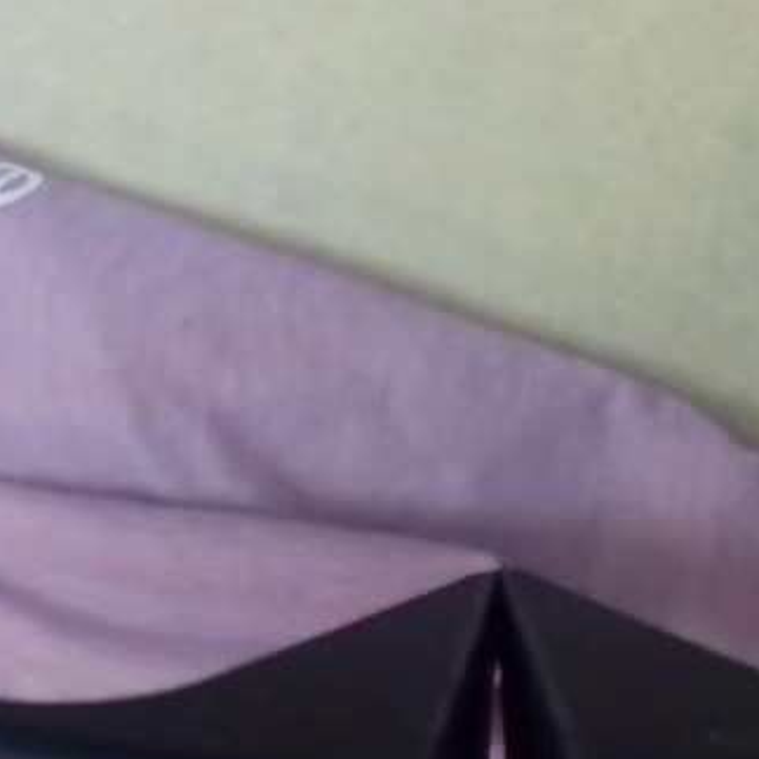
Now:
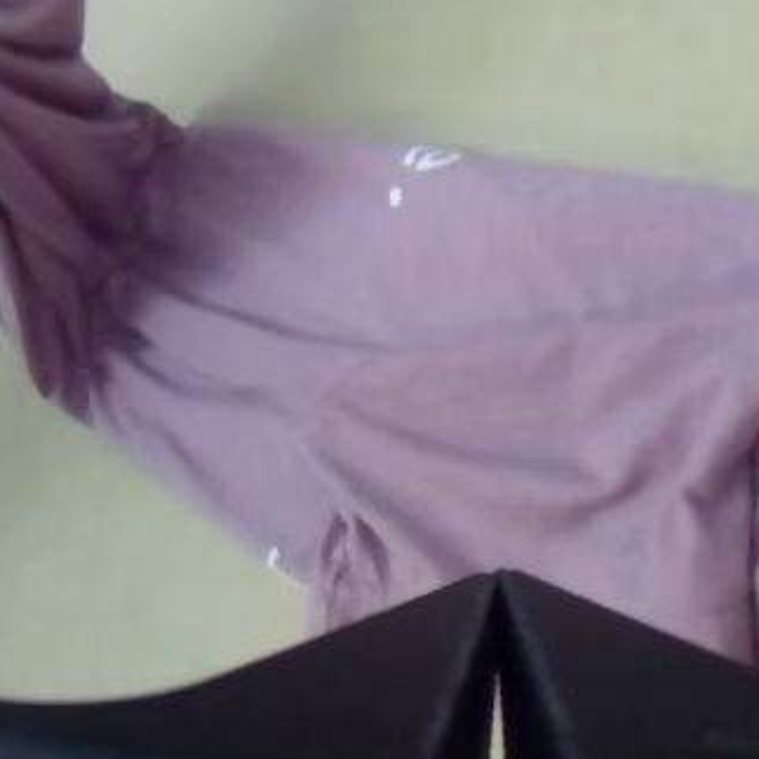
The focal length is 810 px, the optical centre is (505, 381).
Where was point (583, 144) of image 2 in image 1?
[174, 201]
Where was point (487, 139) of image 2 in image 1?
[67, 172]
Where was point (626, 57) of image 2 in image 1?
[249, 66]
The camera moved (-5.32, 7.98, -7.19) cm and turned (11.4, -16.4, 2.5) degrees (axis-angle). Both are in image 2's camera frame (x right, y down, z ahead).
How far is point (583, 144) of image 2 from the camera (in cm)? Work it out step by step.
In image 1: (174, 201)
Lens distortion: too large to triangulate
Depth ~ 27.3 cm
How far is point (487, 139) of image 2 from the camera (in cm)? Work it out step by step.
In image 1: (67, 172)
Lens distortion: too large to triangulate
Depth ~ 29.4 cm
